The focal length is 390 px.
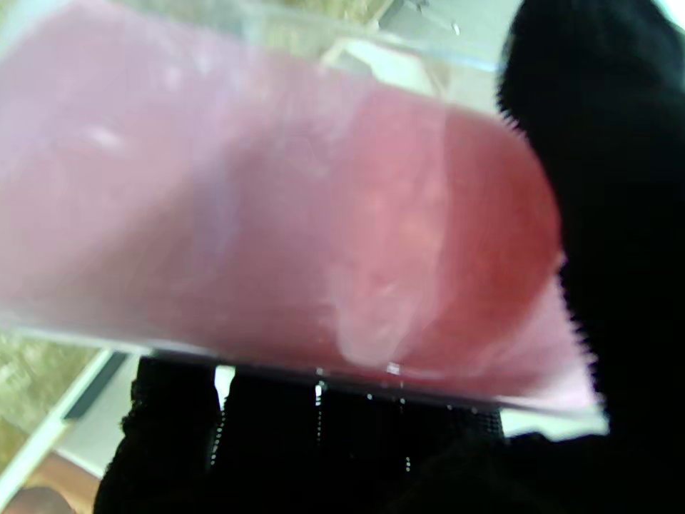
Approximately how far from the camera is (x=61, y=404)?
366 mm

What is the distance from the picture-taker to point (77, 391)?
383 mm

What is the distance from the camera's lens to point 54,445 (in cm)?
40.6

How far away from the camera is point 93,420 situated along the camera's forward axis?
0.429 m

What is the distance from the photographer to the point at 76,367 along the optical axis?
0.356 m

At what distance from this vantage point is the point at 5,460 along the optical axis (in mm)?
327

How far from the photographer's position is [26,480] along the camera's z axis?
388 mm

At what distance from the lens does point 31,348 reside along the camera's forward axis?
0.905 ft

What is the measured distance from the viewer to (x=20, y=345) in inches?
10.33
